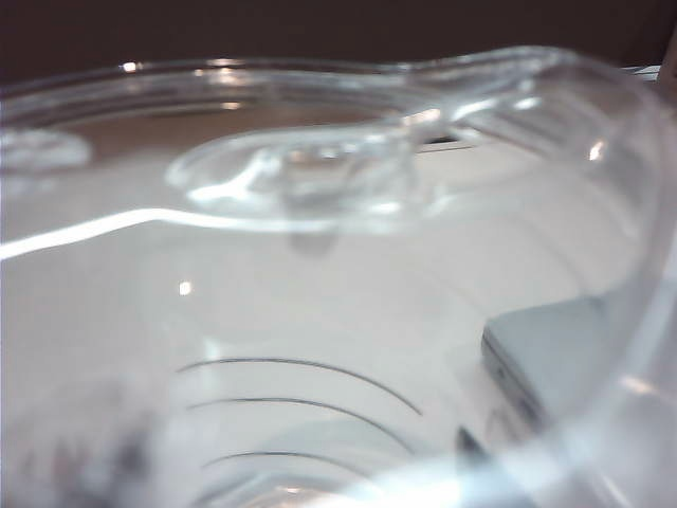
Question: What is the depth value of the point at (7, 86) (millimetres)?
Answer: 441

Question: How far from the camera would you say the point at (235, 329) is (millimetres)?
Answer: 232

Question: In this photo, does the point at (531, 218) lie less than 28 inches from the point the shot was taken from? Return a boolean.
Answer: True

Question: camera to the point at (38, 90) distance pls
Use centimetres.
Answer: 44.9

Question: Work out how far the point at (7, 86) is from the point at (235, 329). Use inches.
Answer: 15.1

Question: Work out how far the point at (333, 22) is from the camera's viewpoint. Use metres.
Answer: 0.479

